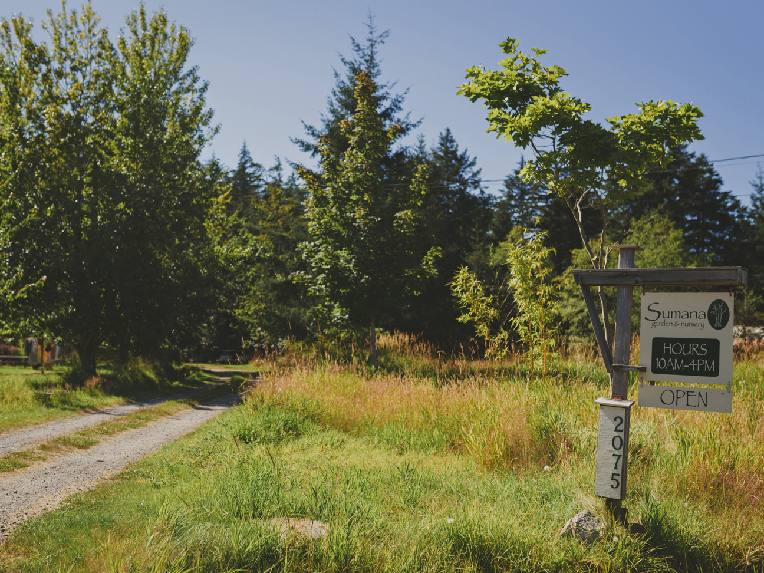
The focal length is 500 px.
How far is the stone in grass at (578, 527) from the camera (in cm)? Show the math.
Endpoints: (565, 524), (602, 534)
Physical span: about 28.3 cm
Span in pixels = sqrt((602 - 565)^2 + (534 - 524)^2) = 38 px
Distance from the camera = focal length * physical span / span in pixels = 500 * 28.3 / 38 = 372.4 cm
